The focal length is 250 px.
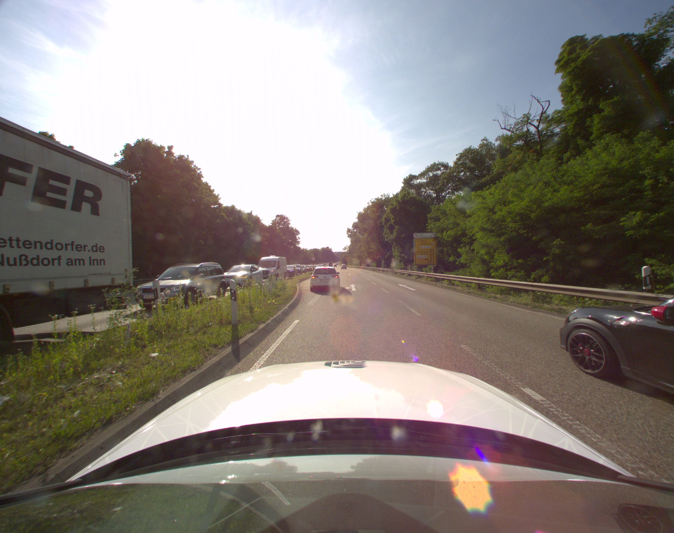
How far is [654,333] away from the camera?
2741 mm

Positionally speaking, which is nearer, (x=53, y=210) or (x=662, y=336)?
(x=662, y=336)

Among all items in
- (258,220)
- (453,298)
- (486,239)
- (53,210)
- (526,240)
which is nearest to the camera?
(53,210)

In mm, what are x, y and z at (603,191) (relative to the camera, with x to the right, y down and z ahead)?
(13195, -3632, 12732)

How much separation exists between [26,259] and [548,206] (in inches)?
737

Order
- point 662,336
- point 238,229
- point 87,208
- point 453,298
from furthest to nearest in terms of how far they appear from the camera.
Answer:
point 238,229 → point 453,298 → point 87,208 → point 662,336

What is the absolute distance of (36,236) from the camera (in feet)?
15.1

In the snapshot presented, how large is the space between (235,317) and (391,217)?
1644 inches

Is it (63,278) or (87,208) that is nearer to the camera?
(63,278)

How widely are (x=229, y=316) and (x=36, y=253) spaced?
354 cm

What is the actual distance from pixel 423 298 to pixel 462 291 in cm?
381

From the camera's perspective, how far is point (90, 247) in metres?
5.61

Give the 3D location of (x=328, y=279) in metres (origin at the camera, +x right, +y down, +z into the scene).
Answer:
(-0.72, 0.78, 13.73)

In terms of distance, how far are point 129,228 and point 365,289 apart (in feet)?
37.8

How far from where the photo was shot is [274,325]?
6.28 m

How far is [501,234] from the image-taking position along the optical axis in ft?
48.2

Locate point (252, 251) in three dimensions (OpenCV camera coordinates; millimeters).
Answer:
(-17595, -2571, 49928)

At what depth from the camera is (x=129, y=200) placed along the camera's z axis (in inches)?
268

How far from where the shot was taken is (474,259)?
2083cm

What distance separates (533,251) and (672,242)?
5596 millimetres

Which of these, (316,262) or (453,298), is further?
(316,262)

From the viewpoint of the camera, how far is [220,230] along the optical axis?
41.7 m

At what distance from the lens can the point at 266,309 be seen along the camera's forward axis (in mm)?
7612
